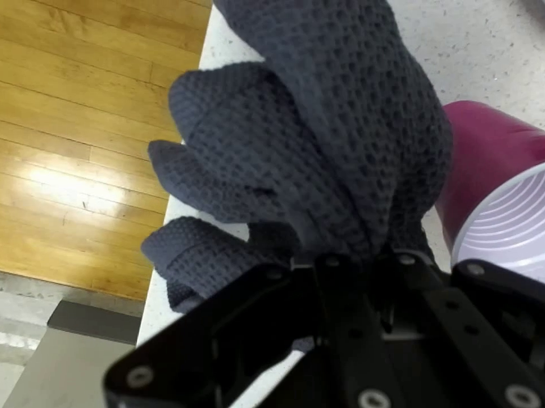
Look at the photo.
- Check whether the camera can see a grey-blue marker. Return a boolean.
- false
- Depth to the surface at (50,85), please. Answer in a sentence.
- The photo places the surface at (50,85) at a depth of 111.2 centimeters.
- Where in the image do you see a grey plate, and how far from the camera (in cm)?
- I can't tell, because I don't see any grey plate.
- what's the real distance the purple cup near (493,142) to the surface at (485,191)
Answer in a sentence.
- A string stretched from the purple cup near (493,142) to the surface at (485,191) would measure 3.8 centimeters.
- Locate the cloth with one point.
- (340,113)
